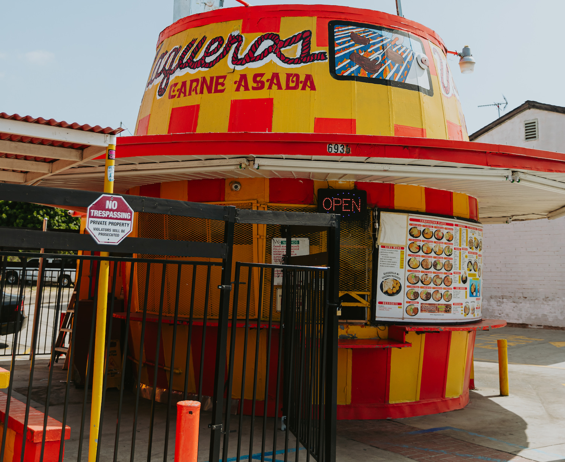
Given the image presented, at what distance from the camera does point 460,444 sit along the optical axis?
628cm

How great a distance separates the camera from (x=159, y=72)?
889cm

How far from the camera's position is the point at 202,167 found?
657 cm

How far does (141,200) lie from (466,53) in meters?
8.14

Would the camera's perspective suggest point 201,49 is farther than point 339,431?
Yes

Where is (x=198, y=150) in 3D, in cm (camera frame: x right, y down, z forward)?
(-102, -98, 597)

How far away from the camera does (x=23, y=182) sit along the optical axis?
7320 millimetres

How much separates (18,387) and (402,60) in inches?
330

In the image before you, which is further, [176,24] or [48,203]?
[176,24]

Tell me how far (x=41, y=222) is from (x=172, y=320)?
2671cm

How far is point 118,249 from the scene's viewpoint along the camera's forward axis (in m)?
3.49

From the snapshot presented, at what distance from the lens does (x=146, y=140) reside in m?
6.02

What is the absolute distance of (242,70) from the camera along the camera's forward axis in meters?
7.76

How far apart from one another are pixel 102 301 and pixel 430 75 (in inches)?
255

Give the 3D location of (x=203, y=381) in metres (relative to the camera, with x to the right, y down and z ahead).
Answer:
(-1.18, 2.25, 7.39)

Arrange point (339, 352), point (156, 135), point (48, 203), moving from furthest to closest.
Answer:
point (339, 352) → point (156, 135) → point (48, 203)

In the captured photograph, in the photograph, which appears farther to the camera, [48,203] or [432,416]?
[432,416]

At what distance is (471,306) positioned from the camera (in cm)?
825

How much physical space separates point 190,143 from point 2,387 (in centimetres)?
340

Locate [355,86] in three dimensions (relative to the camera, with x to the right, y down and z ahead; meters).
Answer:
(1.12, -2.24, 7.63)

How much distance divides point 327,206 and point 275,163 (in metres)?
1.24

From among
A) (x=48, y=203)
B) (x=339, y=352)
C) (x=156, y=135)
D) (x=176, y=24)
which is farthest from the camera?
(x=176, y=24)

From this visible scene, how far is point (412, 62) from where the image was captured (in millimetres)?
8125
